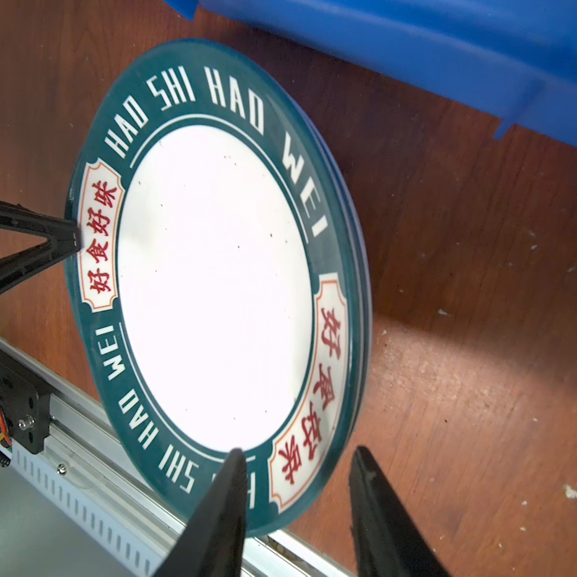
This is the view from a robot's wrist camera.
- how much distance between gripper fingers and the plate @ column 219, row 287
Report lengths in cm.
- 9 cm
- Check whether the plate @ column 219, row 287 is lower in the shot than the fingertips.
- no
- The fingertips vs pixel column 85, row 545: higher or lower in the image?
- higher
